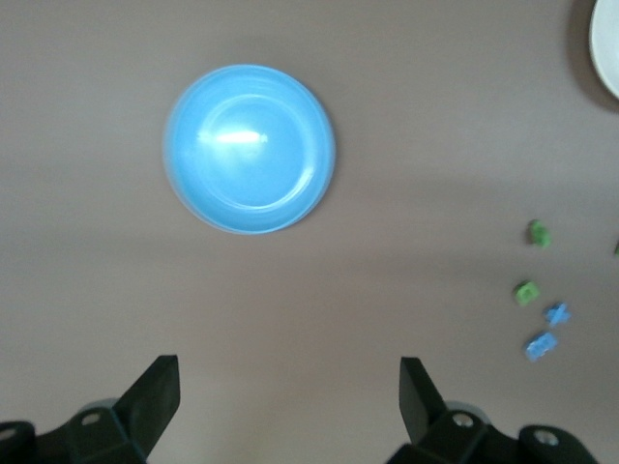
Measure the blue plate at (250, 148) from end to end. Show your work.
Actual size ≈ 20.6 cm
Edges: (163, 149), (335, 149)
Size in pixels = 335 − 163 = 172 px
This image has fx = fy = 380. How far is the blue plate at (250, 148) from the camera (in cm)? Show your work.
Distance = focal length × actual size ÷ size in pixels = 380 × 20.6 ÷ 172 = 45.5 cm
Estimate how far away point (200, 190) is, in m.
0.47
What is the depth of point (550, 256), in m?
0.49
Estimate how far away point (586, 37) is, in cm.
43.4
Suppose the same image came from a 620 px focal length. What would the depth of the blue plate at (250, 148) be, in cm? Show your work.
Distance = focal length × actual size ÷ size in pixels = 620 × 20.6 ÷ 172 = 74.3 cm
